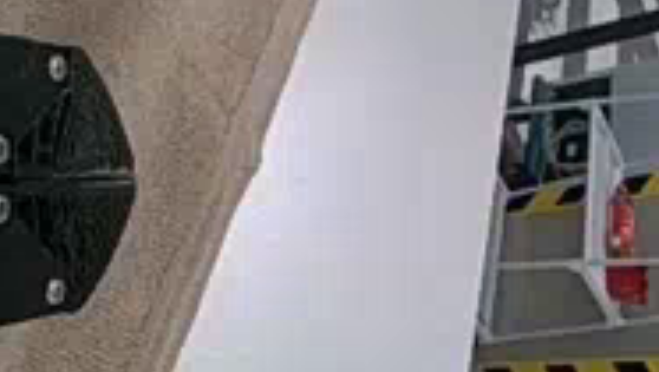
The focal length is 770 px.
How far back from the lens is the surface at (26, 345)?
Around 0.21 m
Work out how far the surface at (657, 327) is from the camera's viewpoint.
Around 1.98 m
Is it the surface at (522, 356) or the surface at (356, 327) that's farther from the camera?
The surface at (522, 356)
Measure the straight-line distance from the surface at (501, 214) to the surface at (522, 356).
Around 0.49 m
Find the depth of the surface at (501, 214).
Around 2.46 m
What depth does the camera see the surface at (533, 278) at?
Around 2.26 m
Estimate depth: the surface at (239, 299).
Around 0.29 m
What's the length of the vector from the surface at (533, 278) to the surface at (26, 345)?
Around 2.18 m
